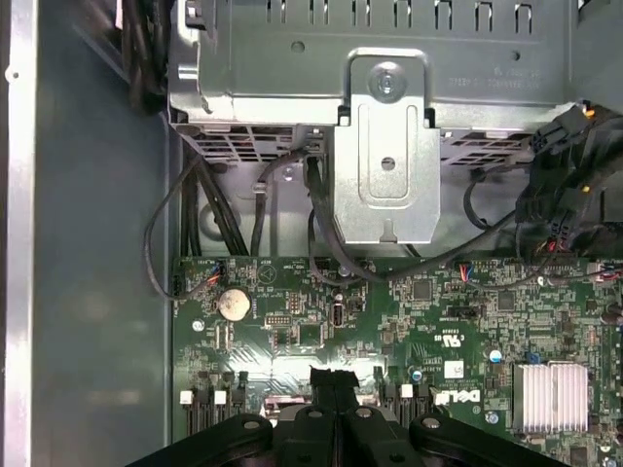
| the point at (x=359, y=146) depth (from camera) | 17 cm |
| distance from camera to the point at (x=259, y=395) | 25 cm |
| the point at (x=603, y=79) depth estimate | 16 cm |
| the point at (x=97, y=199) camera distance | 15 cm |
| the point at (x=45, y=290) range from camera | 12 cm |
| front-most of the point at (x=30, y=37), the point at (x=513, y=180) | the point at (x=30, y=37) |
